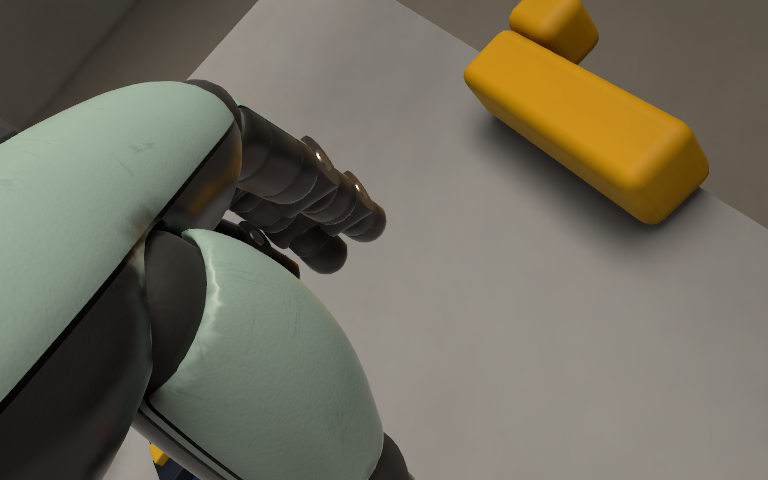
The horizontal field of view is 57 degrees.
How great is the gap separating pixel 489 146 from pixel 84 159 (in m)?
0.55

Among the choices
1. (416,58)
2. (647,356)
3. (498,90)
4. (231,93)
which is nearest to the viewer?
(647,356)

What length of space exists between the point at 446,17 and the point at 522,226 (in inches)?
73.91

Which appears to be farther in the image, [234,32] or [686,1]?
[686,1]

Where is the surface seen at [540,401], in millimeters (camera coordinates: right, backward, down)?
(105, -471, 109)

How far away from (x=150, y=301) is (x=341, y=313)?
550 millimetres

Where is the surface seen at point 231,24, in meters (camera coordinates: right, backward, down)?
(-0.727, -3.342, -1.027)

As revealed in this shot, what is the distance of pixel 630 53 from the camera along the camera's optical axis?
173.1 cm

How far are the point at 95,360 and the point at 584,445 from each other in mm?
416

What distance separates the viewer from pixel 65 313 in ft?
0.23

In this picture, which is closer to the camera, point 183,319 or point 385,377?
point 183,319

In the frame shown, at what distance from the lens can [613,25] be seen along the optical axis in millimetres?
1813

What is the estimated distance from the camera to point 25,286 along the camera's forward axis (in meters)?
0.07

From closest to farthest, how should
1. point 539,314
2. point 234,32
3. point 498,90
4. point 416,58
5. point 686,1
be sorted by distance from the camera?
point 539,314
point 498,90
point 416,58
point 234,32
point 686,1

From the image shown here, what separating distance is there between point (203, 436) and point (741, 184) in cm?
149.5

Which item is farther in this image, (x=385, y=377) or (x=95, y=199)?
(x=385, y=377)

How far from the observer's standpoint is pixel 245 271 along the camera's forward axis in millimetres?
92

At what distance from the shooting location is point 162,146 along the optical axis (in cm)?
10.1

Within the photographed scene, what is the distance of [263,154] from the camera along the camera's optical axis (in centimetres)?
15.0

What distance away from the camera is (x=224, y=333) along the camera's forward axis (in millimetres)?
87

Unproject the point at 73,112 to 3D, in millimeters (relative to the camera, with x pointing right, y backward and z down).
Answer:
(-46, -103, -19)

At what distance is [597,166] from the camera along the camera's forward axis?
46.7 cm

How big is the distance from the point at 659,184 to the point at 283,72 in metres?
0.59
